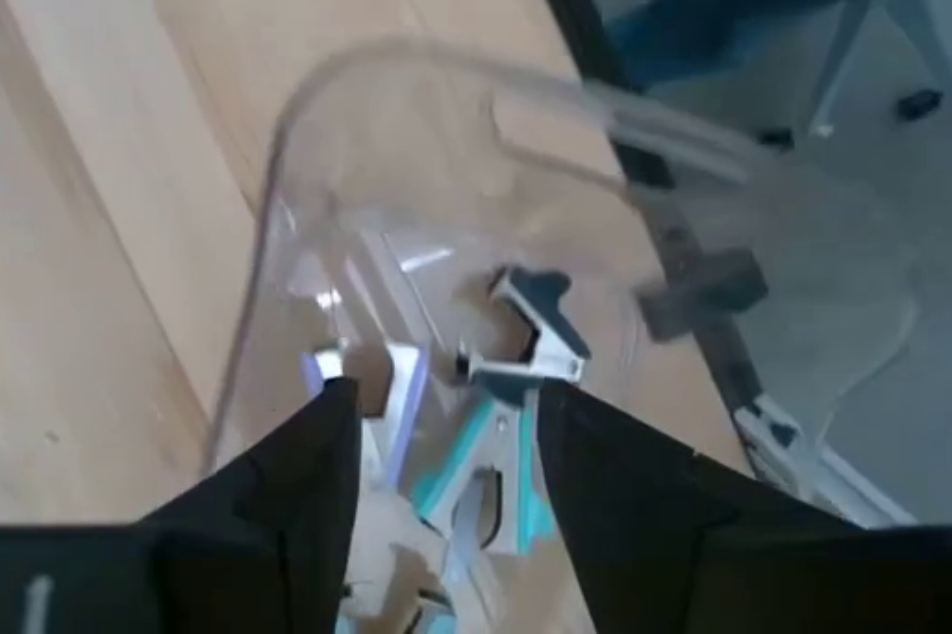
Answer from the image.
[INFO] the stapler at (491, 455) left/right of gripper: right
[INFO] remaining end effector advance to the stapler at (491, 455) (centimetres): 10
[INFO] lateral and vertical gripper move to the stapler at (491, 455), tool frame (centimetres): 2 right and 7 down
